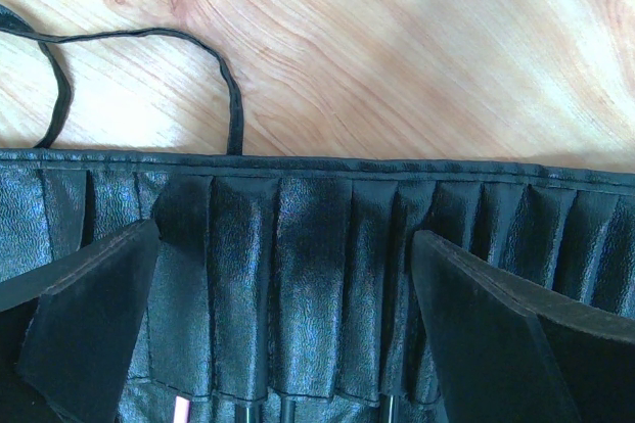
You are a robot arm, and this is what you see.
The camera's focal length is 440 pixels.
**Question:** How far would the fingers have to move in a straight line to touch the black pleated fabric case at [281, 318]? Answer in centimetres. Number only.
**Answer:** 2.9

